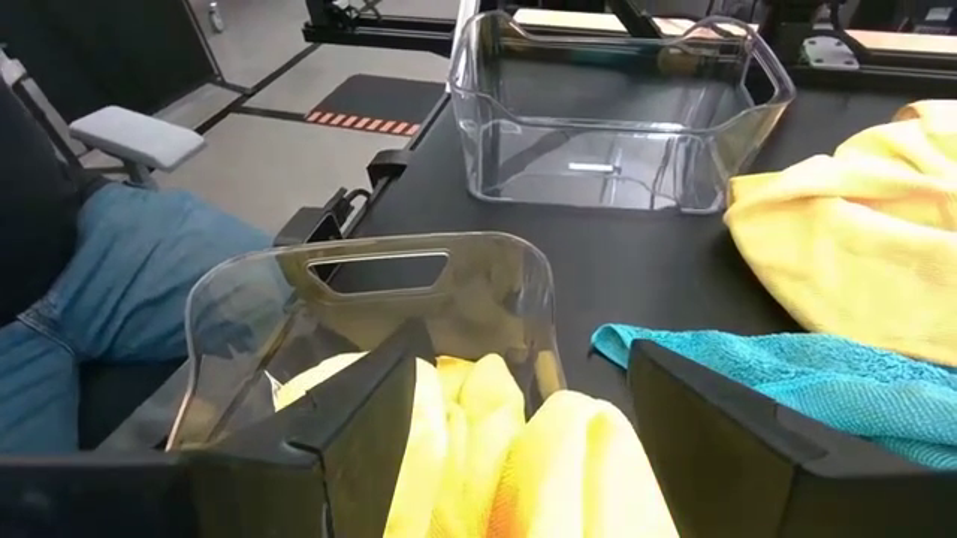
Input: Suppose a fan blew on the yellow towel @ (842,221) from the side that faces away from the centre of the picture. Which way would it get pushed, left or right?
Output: Left.
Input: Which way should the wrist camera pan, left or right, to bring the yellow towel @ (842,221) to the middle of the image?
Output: Right.
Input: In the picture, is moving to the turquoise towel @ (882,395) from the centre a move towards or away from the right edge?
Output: Towards.
